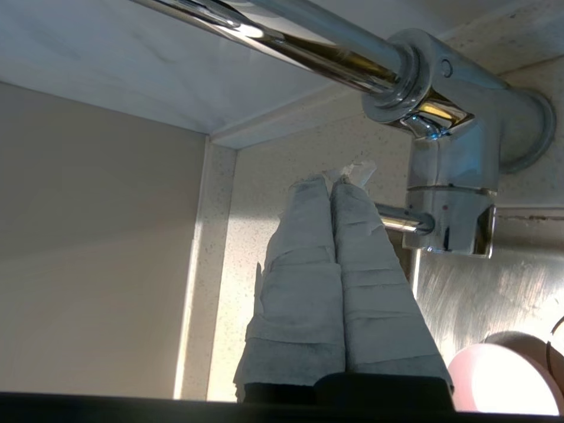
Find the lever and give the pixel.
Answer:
(403, 220)

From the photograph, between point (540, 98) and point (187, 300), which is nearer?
point (540, 98)

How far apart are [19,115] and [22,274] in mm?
200

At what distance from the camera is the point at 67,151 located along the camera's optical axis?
506mm

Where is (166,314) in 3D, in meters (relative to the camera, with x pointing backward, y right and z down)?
(-0.584, -0.177, 0.157)

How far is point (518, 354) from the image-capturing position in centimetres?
38.8

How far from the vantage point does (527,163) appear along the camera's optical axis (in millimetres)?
214

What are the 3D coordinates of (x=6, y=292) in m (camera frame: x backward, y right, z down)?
(-0.480, -0.345, 0.102)

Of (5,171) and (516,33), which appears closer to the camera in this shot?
(516,33)

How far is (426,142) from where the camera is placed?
0.681 ft

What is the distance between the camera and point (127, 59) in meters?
0.359

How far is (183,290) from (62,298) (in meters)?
0.163

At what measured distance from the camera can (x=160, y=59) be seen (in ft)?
1.157

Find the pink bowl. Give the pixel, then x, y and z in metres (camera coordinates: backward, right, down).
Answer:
[501,384], at (-0.405, 0.239, 0.188)

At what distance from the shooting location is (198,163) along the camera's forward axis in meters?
0.598

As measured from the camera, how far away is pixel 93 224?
527 millimetres

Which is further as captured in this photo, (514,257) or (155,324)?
(155,324)

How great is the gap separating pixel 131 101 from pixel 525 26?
1.399 ft

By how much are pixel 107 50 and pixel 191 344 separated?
16.94 inches
